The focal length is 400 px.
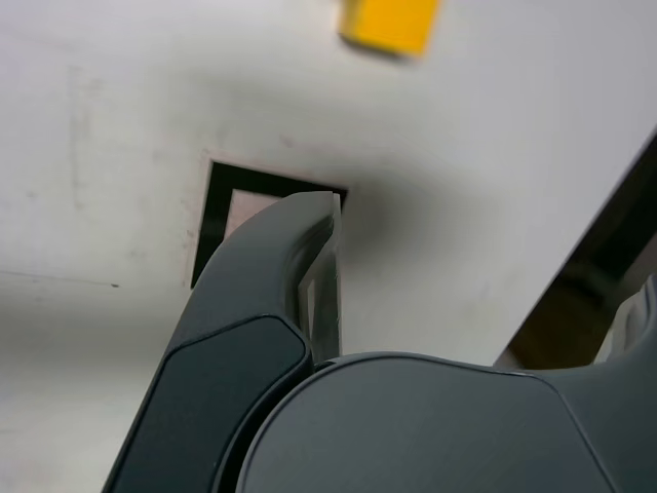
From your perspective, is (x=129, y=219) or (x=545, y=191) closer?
(x=129, y=219)

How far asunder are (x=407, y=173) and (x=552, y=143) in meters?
0.12

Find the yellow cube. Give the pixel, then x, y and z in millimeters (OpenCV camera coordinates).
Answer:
[390,24], at (34, -116, 208)

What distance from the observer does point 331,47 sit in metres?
0.24

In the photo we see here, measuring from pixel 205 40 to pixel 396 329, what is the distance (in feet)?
0.93

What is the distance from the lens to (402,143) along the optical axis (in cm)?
28.2

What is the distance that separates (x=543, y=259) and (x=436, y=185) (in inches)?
5.78

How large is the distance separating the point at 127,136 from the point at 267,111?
3.37 inches

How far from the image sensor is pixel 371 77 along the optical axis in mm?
253

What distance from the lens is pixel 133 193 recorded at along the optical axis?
0.851 feet

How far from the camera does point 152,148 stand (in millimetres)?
247

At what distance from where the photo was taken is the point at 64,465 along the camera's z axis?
38.4 cm

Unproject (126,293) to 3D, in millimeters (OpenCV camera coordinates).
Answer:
(-148, 34, 297)

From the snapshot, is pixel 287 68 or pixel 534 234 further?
pixel 534 234

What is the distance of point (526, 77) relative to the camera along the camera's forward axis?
0.27 metres

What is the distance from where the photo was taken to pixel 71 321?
0.986ft

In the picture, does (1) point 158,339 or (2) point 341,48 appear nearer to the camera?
(2) point 341,48

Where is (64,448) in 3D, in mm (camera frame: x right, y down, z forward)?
(-245, 188, 372)
